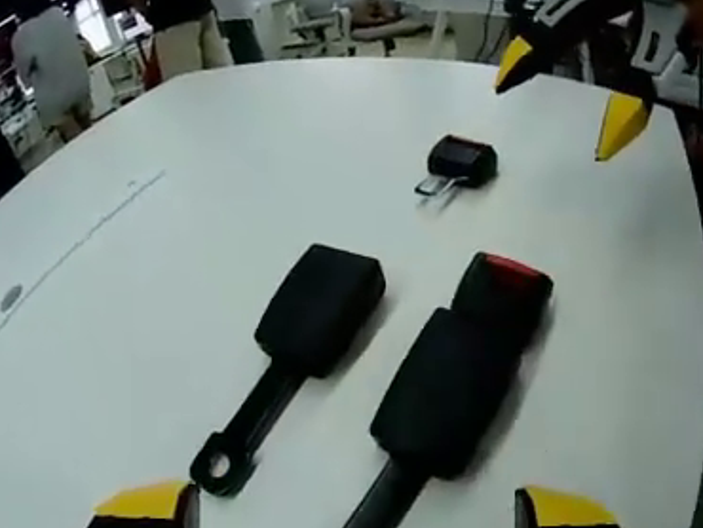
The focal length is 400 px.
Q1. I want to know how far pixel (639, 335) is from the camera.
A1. ~199 mm

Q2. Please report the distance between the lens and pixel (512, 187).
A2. ~323 mm

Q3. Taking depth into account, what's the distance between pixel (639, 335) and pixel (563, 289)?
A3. ~59 mm

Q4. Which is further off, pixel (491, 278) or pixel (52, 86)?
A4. pixel (52, 86)

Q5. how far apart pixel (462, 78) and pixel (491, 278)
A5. ~460 mm

